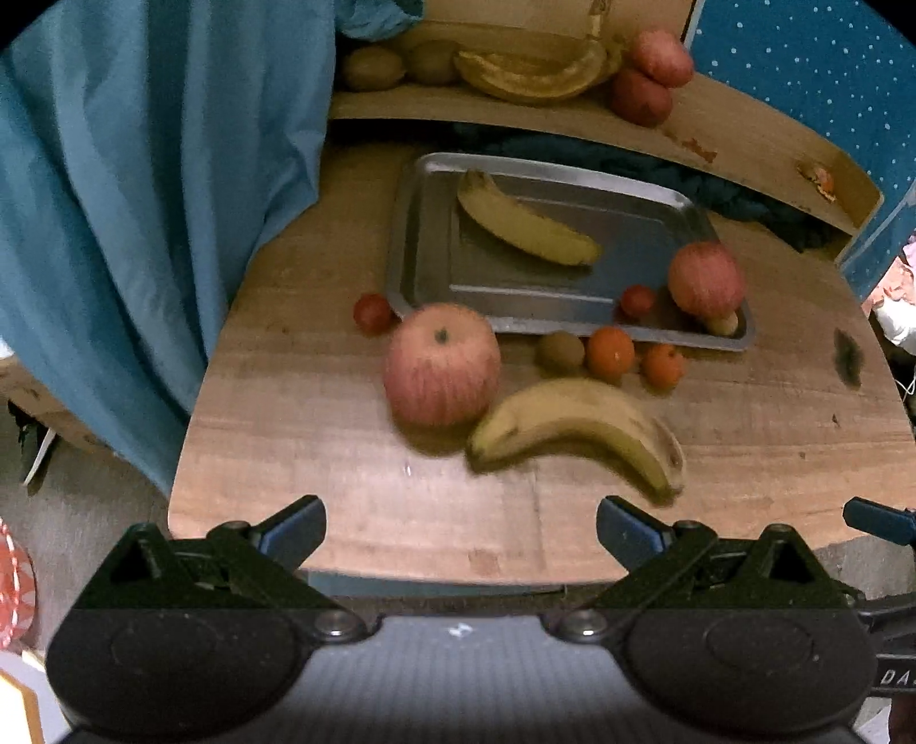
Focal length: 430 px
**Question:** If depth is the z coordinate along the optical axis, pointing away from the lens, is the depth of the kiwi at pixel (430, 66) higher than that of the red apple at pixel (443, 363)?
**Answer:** Yes.

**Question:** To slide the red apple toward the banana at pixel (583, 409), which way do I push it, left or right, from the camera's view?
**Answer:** Right.

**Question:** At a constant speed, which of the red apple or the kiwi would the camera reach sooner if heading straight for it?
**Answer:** The red apple.

